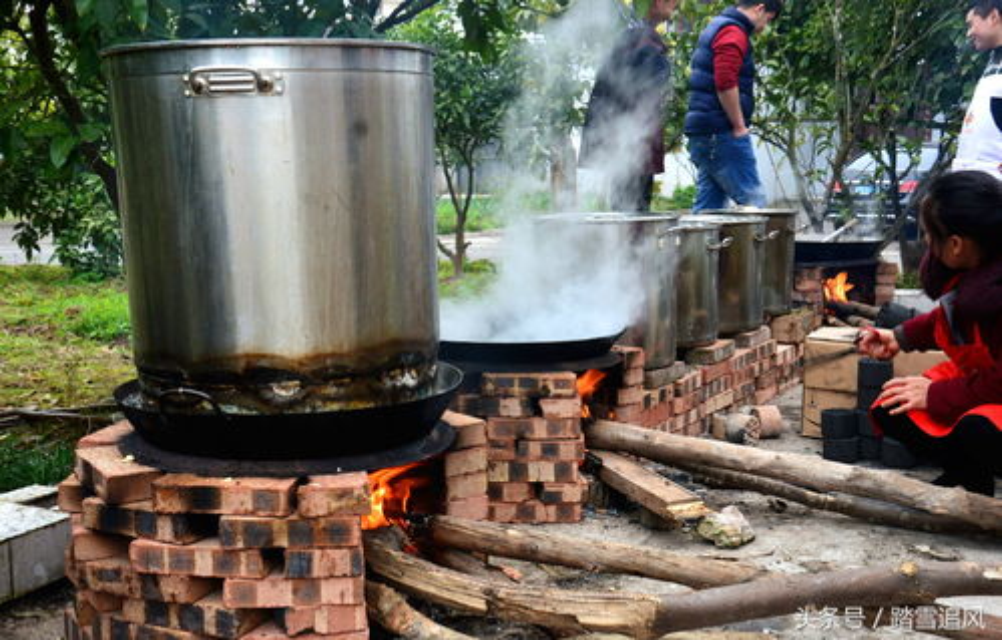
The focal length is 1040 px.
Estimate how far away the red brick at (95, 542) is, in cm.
310.2
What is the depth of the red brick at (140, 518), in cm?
298.2
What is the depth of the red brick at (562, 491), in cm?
444.9
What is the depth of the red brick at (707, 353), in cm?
587.9
